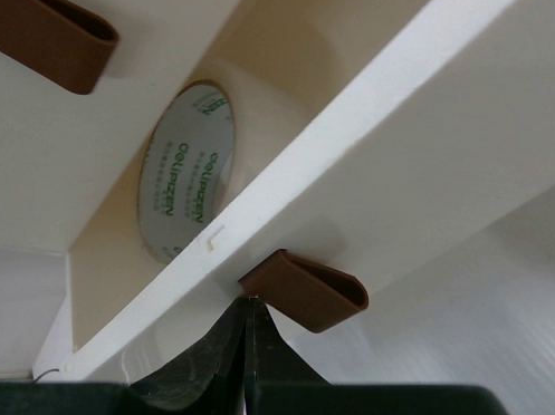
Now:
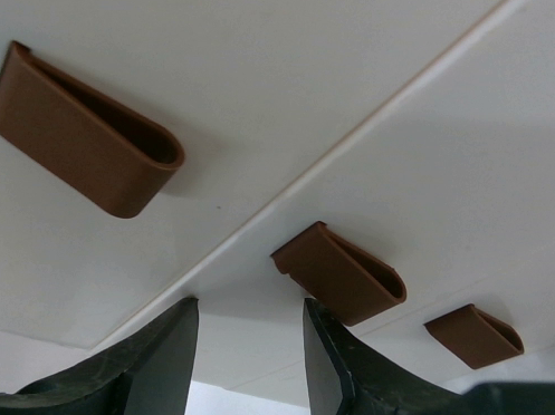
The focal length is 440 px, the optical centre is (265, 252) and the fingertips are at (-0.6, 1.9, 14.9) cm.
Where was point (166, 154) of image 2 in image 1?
[105, 34]
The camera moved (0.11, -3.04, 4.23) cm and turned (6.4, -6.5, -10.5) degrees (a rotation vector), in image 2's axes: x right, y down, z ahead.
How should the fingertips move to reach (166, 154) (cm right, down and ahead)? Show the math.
Match in image 1: (105, 34)
Lens distortion: small
With the camera's turn undone = (105, 34) rotated by (-6.4, 6.5, 10.5) degrees = (200, 78)
Shift in y = 78 − 154 = -76 px
Pixels from centre = 78 − 252 = -174 px
Depth = (focal length × move down − pixels from centre × move ahead) ÷ shift = (440 × (-3.04) − (-174) × 4.23) ÷ (-76) = (-1337.6 − (-736.02)) ÷ (-76) = -601.58 ÷ (-76) = 7.9 cm
Right of the camera = (x − centre x) × depth ÷ focal length = (166 − 265) × 7.9 ÷ 440 = -1.8 cm
Down from the camera = (y − centre y) × depth ÷ focal length = (154 − 252) × 7.9 ÷ 440 = -1.8 cm
Offset = (right, down, depth) − fingertips = (-1.8, -1.8, 7.9) − (-0.6, 1.9, 14.9) = (-1.2, -3.7, -7.0) cm
Between the fingers? no
